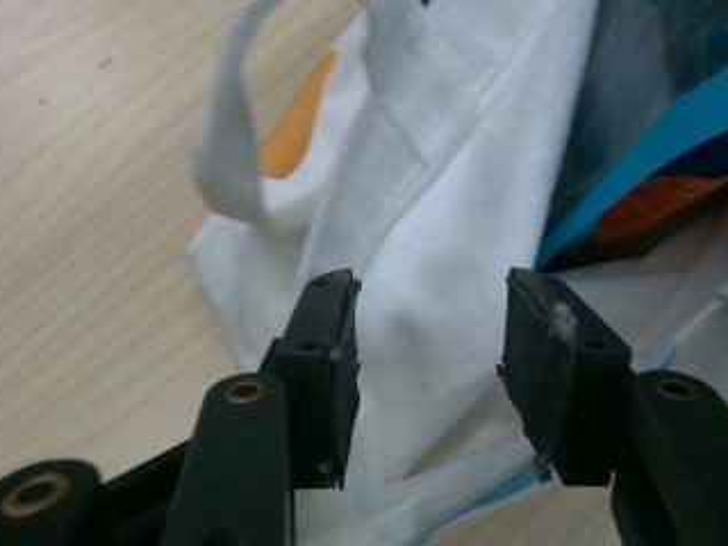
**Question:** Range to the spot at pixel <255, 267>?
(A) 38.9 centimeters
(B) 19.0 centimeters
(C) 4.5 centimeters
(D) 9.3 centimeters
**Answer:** B

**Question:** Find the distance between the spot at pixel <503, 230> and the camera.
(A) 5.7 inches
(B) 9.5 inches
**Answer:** A

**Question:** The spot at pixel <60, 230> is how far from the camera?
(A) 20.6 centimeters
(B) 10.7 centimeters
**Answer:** A

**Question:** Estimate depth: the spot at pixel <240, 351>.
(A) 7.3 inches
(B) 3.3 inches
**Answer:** A

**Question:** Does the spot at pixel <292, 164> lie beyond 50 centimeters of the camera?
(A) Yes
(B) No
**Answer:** B

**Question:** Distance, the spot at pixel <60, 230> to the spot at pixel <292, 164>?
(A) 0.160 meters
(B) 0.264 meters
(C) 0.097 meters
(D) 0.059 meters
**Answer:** C

